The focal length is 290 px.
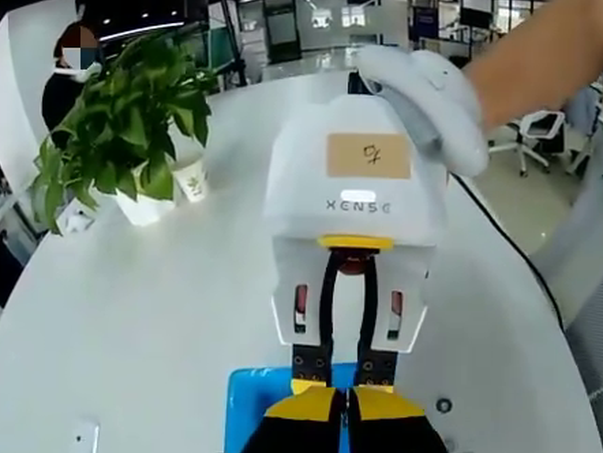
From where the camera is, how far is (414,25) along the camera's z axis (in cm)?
410.0

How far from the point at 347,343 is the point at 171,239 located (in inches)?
14.02

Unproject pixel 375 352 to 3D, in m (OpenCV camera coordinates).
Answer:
(0.039, 0.068, 0.142)

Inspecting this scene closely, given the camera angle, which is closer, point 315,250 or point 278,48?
point 315,250

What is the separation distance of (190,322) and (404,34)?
574.6cm

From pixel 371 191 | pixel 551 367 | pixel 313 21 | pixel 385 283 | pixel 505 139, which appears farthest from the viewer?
pixel 313 21

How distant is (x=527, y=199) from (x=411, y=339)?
1.93 metres

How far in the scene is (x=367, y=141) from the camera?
0.289ft

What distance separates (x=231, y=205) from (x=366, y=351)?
0.42m

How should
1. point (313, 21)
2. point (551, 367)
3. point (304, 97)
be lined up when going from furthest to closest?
point (313, 21) > point (304, 97) > point (551, 367)

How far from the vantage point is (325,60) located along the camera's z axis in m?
4.55

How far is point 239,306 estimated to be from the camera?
33.9cm

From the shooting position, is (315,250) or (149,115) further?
(149,115)

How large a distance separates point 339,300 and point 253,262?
0.14 m

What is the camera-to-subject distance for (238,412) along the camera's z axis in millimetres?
200

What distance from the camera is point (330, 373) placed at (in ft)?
0.49

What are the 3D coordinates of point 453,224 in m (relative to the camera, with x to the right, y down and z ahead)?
(0.220, -0.007, 0.380)

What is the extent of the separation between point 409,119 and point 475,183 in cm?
193.3

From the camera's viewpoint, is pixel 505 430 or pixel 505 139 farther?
pixel 505 139

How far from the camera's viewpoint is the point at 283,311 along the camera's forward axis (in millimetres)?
155

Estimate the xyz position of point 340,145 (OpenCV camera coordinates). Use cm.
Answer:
(1.2, -2.6, 9.0)

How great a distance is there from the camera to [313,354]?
149 millimetres

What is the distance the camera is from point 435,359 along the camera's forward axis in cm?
24.0
